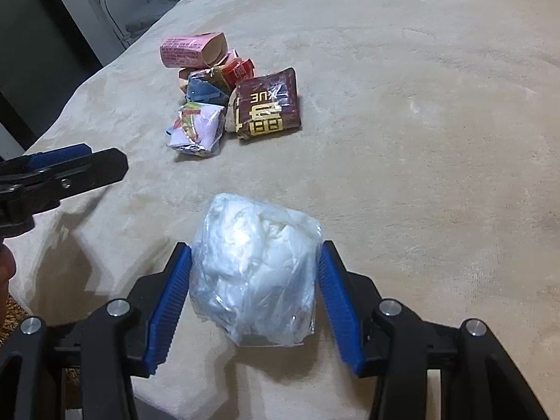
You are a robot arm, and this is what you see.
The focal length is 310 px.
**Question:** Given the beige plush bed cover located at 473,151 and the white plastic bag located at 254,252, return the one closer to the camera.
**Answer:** the white plastic bag

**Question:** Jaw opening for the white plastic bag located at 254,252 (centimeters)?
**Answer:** roughly 4.4 centimeters

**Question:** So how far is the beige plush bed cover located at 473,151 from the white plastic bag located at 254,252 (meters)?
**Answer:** roughly 0.155 meters

